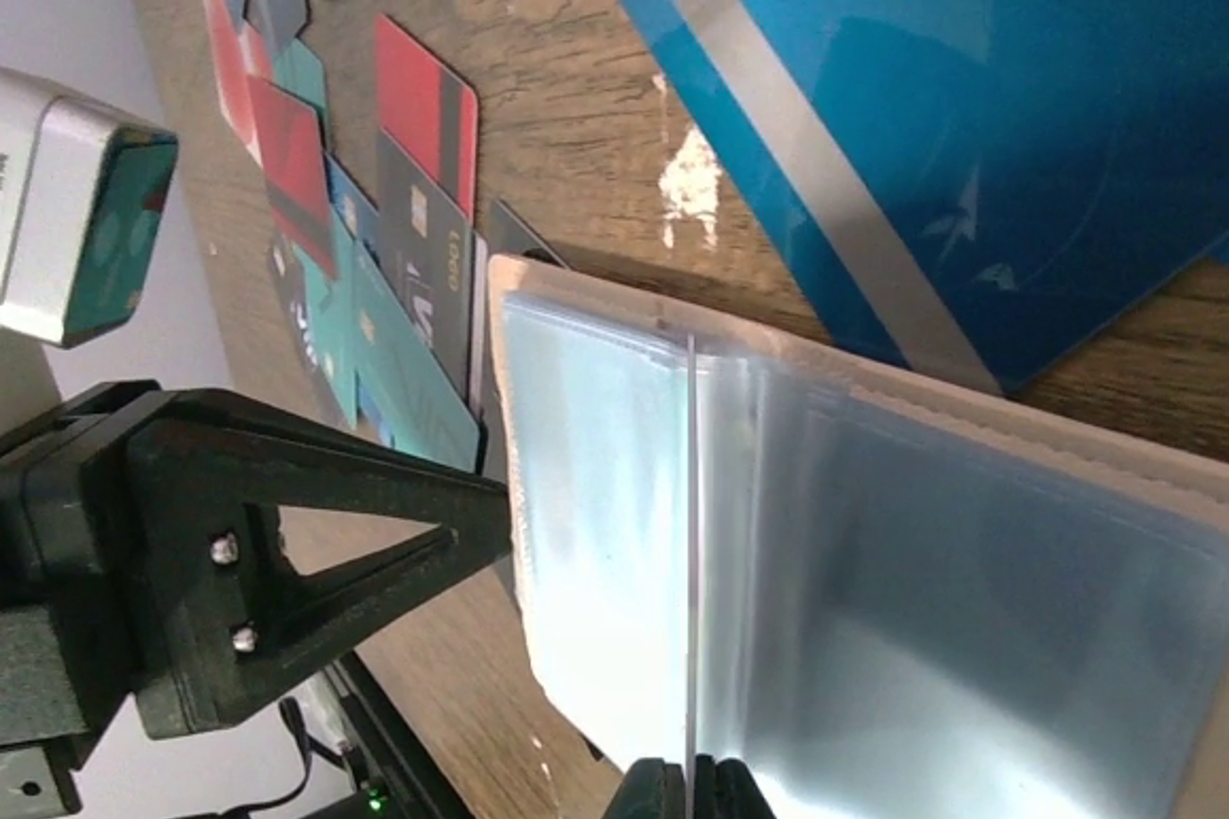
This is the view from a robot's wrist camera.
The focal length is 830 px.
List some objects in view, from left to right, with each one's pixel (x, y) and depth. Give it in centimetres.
red and gray card: [289, 136]; 27.7 cm
blue plastic card: [359, 215]; 24.5 cm
red and gray card: [427, 109]; 18.8 cm

